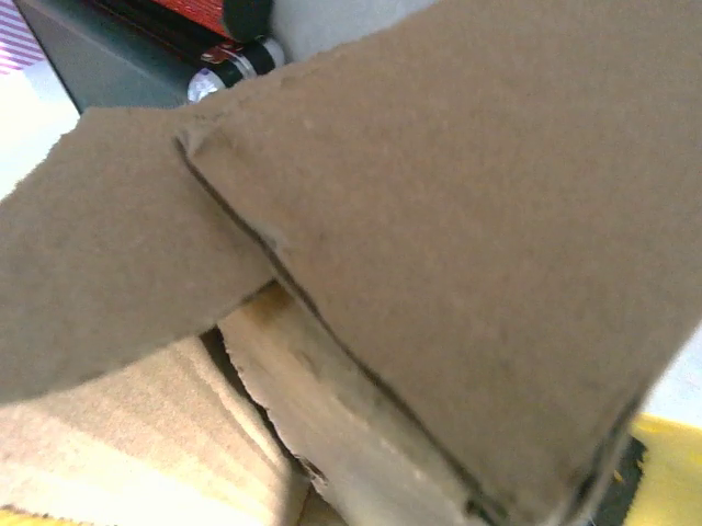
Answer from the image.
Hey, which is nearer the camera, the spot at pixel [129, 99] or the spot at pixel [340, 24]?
Of the spot at pixel [129, 99] and the spot at pixel [340, 24], nearest the camera position is the spot at pixel [340, 24].
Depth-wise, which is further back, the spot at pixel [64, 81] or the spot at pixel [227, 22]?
Ranking the spot at pixel [64, 81] and the spot at pixel [227, 22] by depth, the farther comes out as the spot at pixel [64, 81].
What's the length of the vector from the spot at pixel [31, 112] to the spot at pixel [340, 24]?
The straight-line distance between the spot at pixel [31, 112] and the spot at pixel [340, 24] is 0.493 meters.
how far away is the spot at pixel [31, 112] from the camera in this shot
From the viewpoint of this photo, the spot at pixel [31, 112] is 0.521 meters away.
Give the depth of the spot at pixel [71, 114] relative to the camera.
Relative to the camera, the spot at pixel [71, 114] sits at a depth of 0.571 meters.
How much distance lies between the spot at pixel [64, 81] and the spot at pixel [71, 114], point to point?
The spot at pixel [64, 81] and the spot at pixel [71, 114] sit about 0.287 meters from each other.
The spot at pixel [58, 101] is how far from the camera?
The distance between the camera and the spot at pixel [58, 101] comes out to 0.540 meters.
